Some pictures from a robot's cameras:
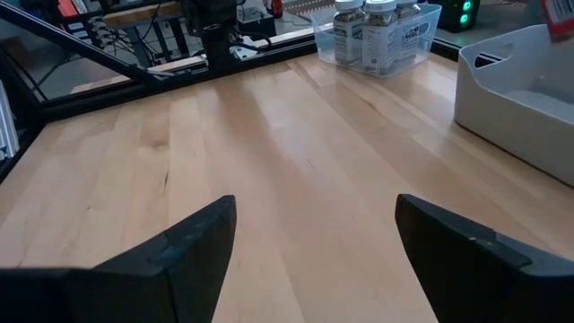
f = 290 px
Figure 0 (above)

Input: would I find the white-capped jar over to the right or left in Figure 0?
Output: Right
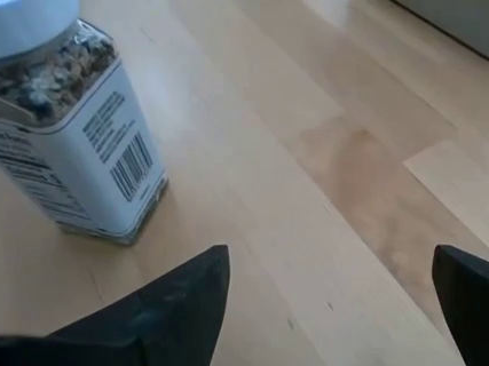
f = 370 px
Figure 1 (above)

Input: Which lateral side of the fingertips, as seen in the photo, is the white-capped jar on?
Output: Left
